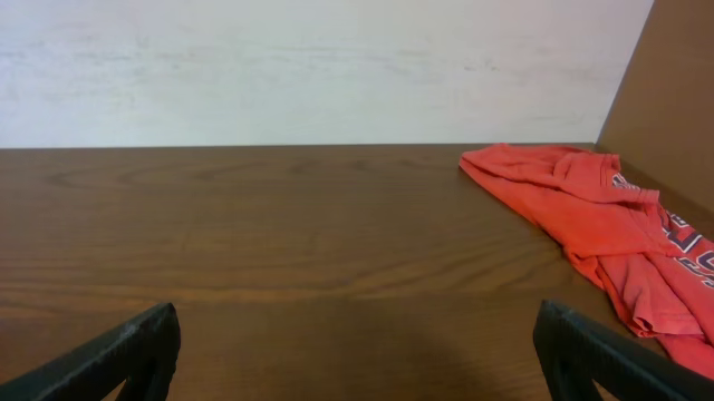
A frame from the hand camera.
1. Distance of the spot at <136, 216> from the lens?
~41.4 centimetres.
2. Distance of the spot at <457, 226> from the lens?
~41.9 centimetres.
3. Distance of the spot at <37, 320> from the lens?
~29.0 centimetres.
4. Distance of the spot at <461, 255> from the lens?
~37.6 centimetres.
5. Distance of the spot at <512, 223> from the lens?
~42.9 centimetres.
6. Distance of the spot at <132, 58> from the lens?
~50.0 centimetres.
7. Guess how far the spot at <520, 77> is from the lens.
~56.4 centimetres.
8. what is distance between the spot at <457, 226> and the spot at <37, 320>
~40.3 centimetres.
